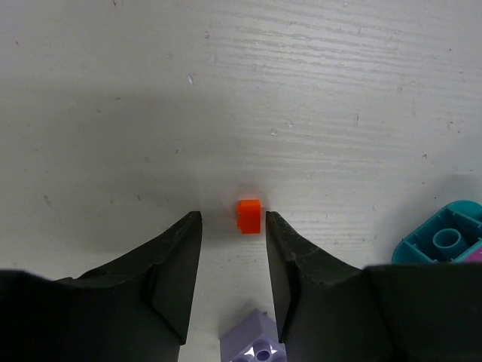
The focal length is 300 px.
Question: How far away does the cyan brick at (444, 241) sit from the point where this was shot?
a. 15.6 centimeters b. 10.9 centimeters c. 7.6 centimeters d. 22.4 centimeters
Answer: a

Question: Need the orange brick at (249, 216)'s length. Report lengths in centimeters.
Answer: 1.7 centimeters.

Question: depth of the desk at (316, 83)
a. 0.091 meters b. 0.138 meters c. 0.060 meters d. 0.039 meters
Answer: b

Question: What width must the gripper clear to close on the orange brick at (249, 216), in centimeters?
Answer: 1.1 centimeters.

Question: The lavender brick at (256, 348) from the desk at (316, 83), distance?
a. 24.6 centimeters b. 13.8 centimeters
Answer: b

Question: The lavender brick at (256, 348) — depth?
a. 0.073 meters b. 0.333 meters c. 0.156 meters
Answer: c

